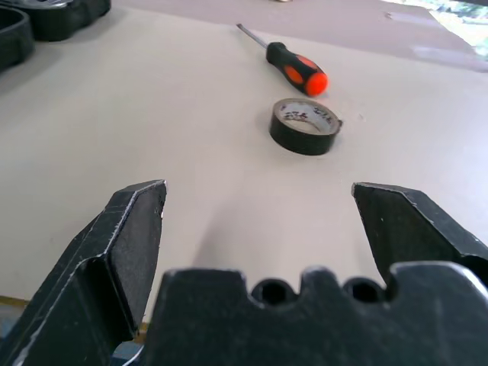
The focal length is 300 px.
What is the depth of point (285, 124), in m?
0.213
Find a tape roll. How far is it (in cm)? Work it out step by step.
Position in the image: (314, 133)
Endpoints: (272, 114), (333, 138)
Size in the image = sqrt((333 - 272)^2 + (138 - 114)^2) = 66 px
Real size ≈ 4.8 cm
Distance = focal length * real size / size in the image = 300 * 4.8 / 66 = 21.8 cm
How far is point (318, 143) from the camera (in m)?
0.212
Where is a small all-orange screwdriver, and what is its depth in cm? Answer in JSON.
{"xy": [300, 72], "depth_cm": 28.4}
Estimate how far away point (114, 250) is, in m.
0.062
